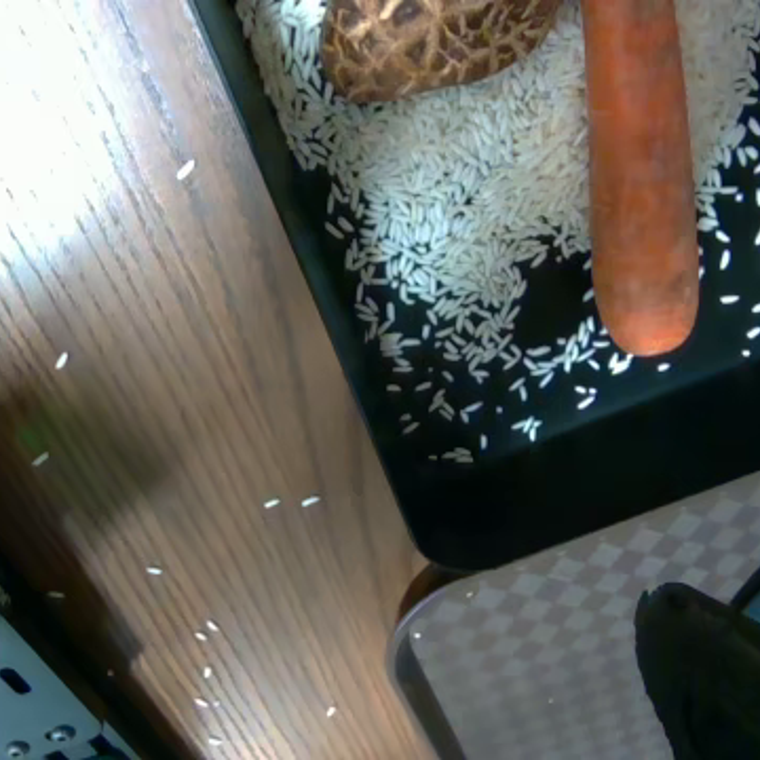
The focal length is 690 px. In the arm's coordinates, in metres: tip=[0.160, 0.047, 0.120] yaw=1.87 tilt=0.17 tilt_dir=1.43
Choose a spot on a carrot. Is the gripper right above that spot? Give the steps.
Carrot: pixel (644, 260)
Going straight down, the gripper lands at: (246, 273)
Error right in the image ≈ 0.108 m
Error up in the image ≈ 0.012 m
Image right, in the arm's axes = (cos(yaw), sin(yaw)) = (cos(1.87), sin(1.87)) = (-0.295, 0.956)
Image up, in the arm's axes = (-sin(yaw), cos(yaw)) = (-0.956, -0.295)
Move = error right × image right + error up × image up = 0.108 × (-0.295, 0.956) + 0.012 × (-0.956, -0.295) = (-0.043, 0.100) m
New position = tip + move = (0.160, 0.047) + (-0.043, 0.100) = (0.117, 0.147) m
Length of the move = √((-0.043)² + 0.100²) = 0.109 m
Lined up (within 0.02 m)? 0.109 ≥ 0.02, so no
